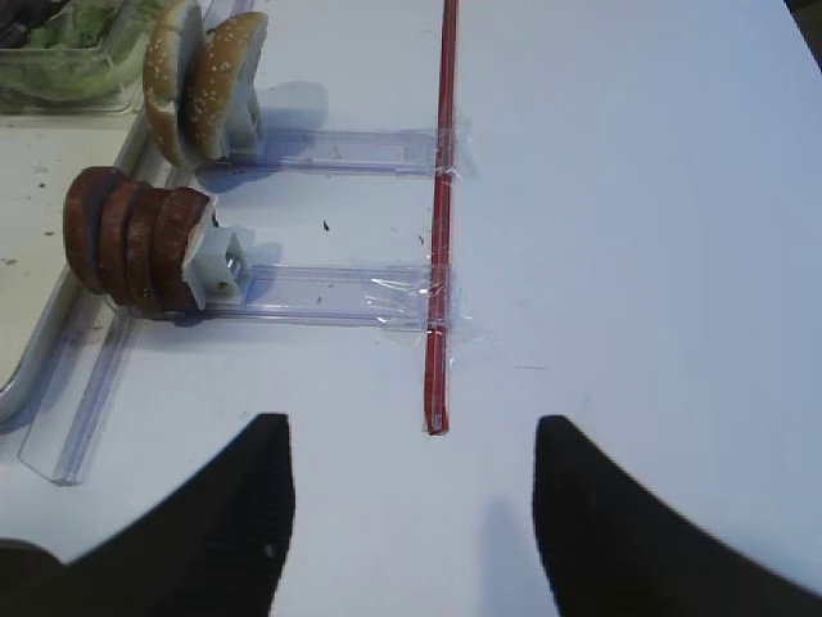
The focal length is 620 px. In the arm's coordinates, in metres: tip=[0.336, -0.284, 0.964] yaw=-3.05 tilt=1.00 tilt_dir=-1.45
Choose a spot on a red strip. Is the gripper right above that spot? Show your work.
Red strip: pixel (439, 323)
Spot straight below the gripper: (431, 608)
Gap right in the image ≈ 0.007 m
Gap up in the image ≈ 0.135 m
Image right, in the arm's axes = (cos(yaw), sin(yaw)) = (cos(-3.05), sin(-3.05)) = (-0.996, -0.091)
Image up, in the arm's axes = (-sin(yaw), cos(yaw)) = (0.091, -0.996)
Move = gap right * image right + gap up * image up = 0.007 * (-0.996, -0.091) + 0.135 * (0.091, -0.996) = (0.005, -0.135) m
New position = tip + move = (0.336, -0.284) + (0.005, -0.135) = (0.341, -0.419) m
Length of the move = sqrt(0.005^2 + (-0.135)^2) = 0.135 m
Lined up (within 0.02 m)? 0.135 >= 0.02, so no
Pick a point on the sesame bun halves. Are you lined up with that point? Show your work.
Sesame bun halves: pixel (199, 77)
Spot straight below the gripper: (431, 608)
Gap right in the image ≈ -0.116 m
Gap up in the image ≈ 0.243 m
Image right, in the arm's axes = (cos(yaw), sin(yaw)) = (cos(-3.05), sin(-3.05)) = (-0.996, -0.091)
Image up, in the arm's axes = (-sin(yaw), cos(yaw)) = (0.091, -0.996)
Move = gap right * image right + gap up * image up = -0.116 * (-0.996, -0.091) + 0.243 * (0.091, -0.996) = (0.138, -0.231) m
New position = tip + move = (0.336, -0.284) + (0.138, -0.231) = (0.474, -0.515) m
Length of the move = sqrt(0.138^2 + (-0.231)^2) = 0.269 m
Lined up (within 0.02 m)? 0.269 >= 0.02, so no
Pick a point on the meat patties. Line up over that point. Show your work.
Meat patties: pixel (130, 246)
Spot straight below the gripper: (431, 608)
Gap right in the image ≈ -0.134 m
Gap up in the image ≈ 0.143 m
Image right, in the arm's axes = (cos(yaw), sin(yaw)) = (cos(-3.05), sin(-3.05)) = (-0.996, -0.091)
Image up, in the arm's axes = (-sin(yaw), cos(yaw)) = (0.091, -0.996)
Move = gap right * image right + gap up * image up = -0.134 * (-0.996, -0.091) + 0.143 * (0.091, -0.996) = (0.146, -0.130) m
New position = tip + move = (0.336, -0.284) + (0.146, -0.130) = (0.482, -0.414) m
Length of the move = sqrt(0.146^2 + (-0.130)^2) = 0.195 m
Lined up to begin with (within 0.02 m)? 0.195 >= 0.02, so no
